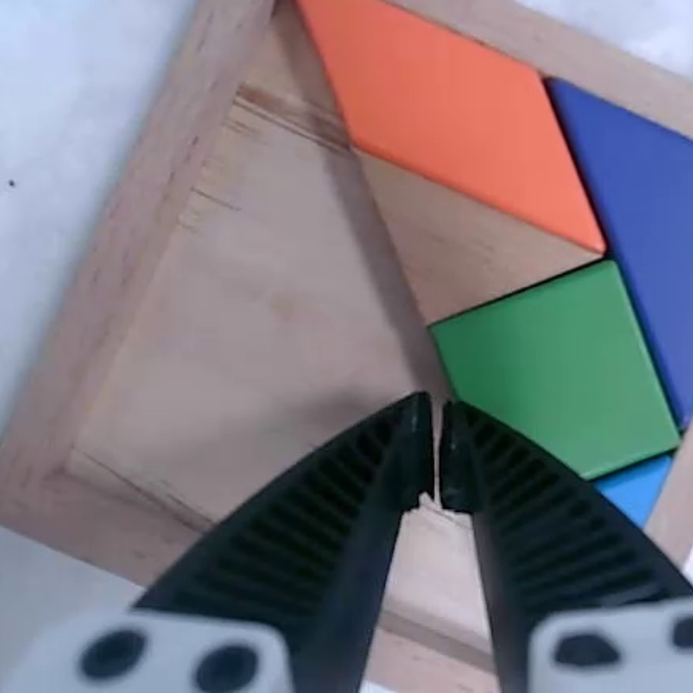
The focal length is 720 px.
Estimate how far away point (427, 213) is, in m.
0.128
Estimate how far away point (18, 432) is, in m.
0.131
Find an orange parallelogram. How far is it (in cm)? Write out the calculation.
Pixel: (440, 99)
Edges: (418, 174), (476, 42)
Span in pixels = √((476 - 418)² + (174 - 42)²) = 144 px
Physical span ≈ 2.5 cm
Depth = focal length · physical span / span in pixels = 720 · 2.5 / 144 = 12.5 cm
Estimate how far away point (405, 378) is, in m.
0.134
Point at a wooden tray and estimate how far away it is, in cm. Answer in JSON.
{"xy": [132, 235], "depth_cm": 13.0}
